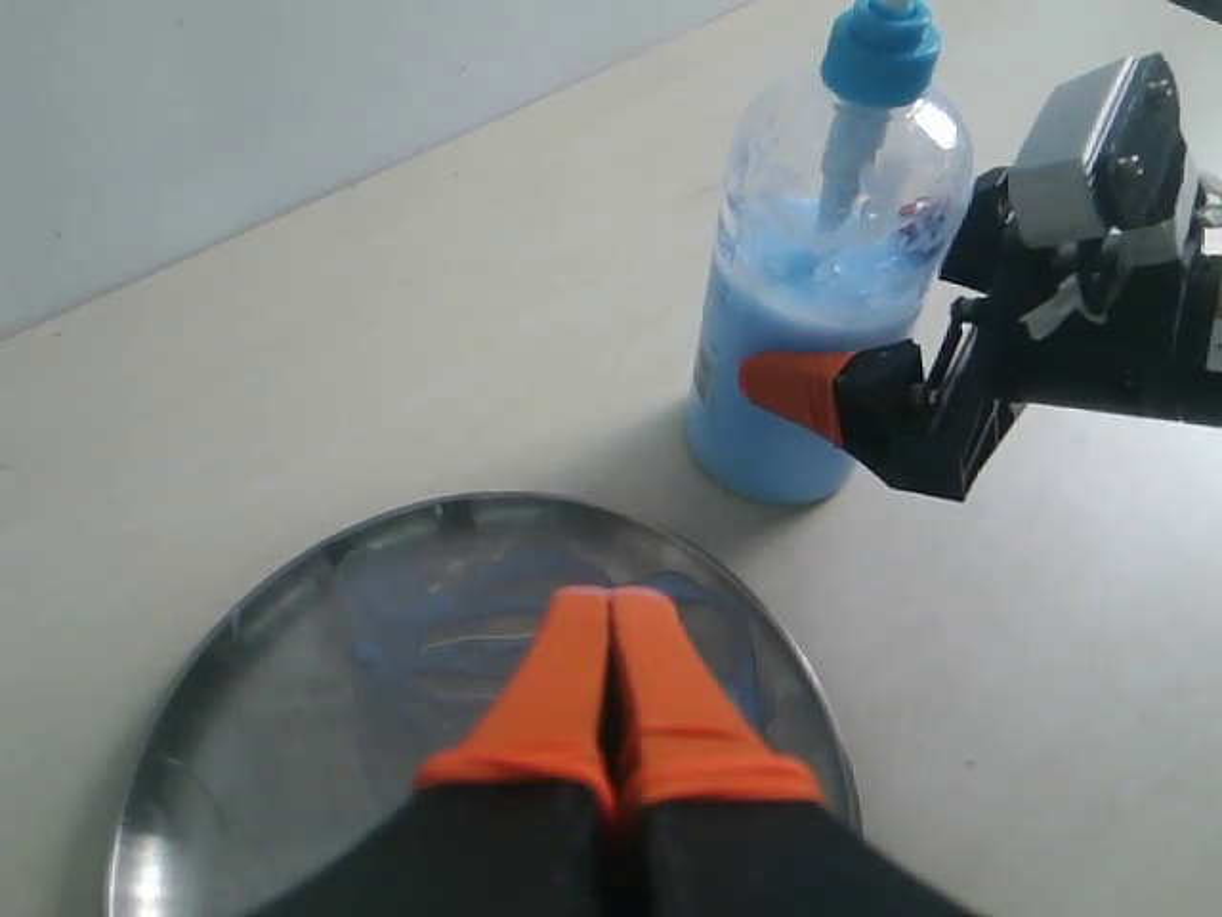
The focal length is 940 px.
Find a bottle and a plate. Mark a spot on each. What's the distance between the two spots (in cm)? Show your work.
Bottle: at (793, 325), depth ≈ 33.8 cm
Plate: at (212, 747), depth ≈ 35.9 cm
Gap across the image ≈ 26.8 cm
Depth gap = 35.9 − 33.8 = 2.1 cm
Straight-line distance = √(gap across the image² + depth gap²) = √(26.8² + 2.1²) = 26.9 cm
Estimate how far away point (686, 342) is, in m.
0.502
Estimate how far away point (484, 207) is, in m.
0.569
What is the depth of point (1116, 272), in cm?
27.4
